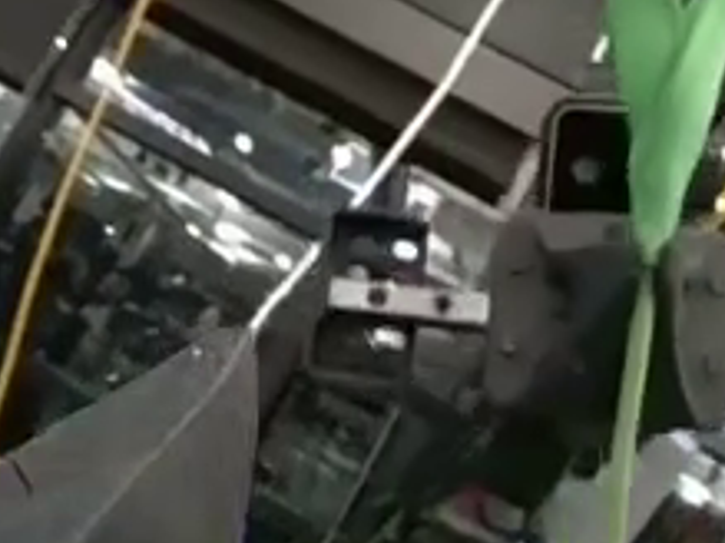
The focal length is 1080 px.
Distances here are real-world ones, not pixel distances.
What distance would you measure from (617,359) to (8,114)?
3476mm

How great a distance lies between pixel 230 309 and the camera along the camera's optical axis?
3.64 metres

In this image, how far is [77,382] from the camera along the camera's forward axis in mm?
3563

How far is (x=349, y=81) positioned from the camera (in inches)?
137.16

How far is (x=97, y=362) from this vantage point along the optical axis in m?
3.58

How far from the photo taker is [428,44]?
3.43 m

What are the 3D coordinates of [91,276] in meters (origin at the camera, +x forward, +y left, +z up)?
(3.594, 0.904, -0.012)

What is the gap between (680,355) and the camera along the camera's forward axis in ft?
0.88

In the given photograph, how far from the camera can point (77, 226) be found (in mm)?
3592

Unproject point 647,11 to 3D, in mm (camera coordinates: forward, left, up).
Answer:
(243, -66, 60)

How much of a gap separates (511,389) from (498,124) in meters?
3.22

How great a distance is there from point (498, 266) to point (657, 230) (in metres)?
0.08

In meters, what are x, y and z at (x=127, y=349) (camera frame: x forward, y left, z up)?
(3.599, 0.780, -0.253)

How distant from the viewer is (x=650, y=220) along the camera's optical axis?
25.1 cm

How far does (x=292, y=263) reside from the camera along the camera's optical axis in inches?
143.94
